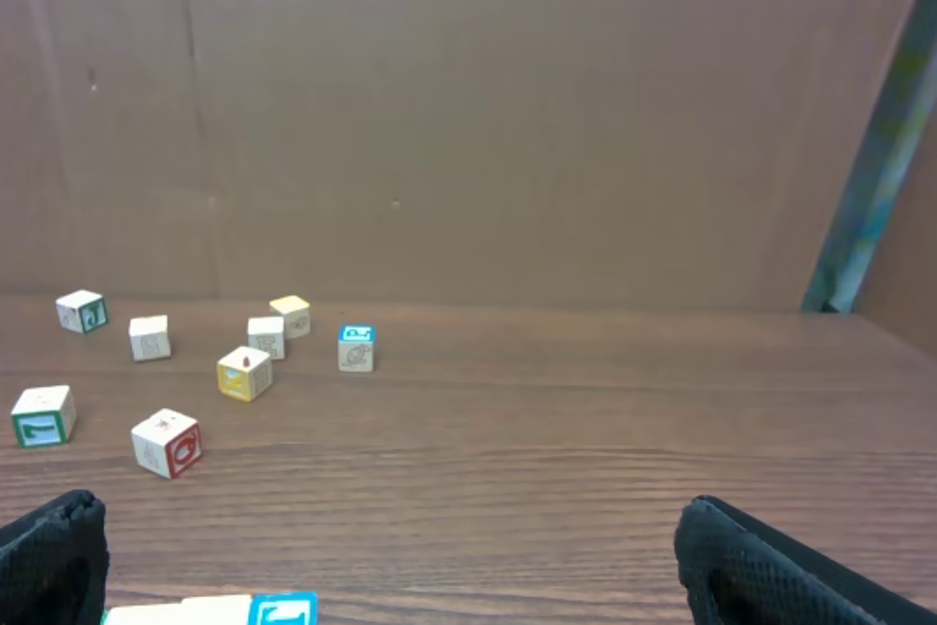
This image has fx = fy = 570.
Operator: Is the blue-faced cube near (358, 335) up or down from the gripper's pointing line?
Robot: In the gripper frame, the vertical direction toward the blue-faced cube near (358, 335) is down.
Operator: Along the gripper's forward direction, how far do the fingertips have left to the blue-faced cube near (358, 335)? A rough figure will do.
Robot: Looks like 37 centimeters.
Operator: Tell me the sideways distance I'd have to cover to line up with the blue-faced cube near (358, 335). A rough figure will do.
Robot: 4 centimeters to the left or so.
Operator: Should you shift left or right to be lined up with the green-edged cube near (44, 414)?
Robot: Looks like left.
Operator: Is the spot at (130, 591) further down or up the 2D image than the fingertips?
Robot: The spot at (130, 591) is further down in the 2D image.
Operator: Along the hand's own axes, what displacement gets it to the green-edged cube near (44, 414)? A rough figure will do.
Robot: The gripper should go 25 centimeters to the left, 15 centimeters down and 25 centimeters forward.
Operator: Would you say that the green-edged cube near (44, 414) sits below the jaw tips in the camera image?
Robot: No.
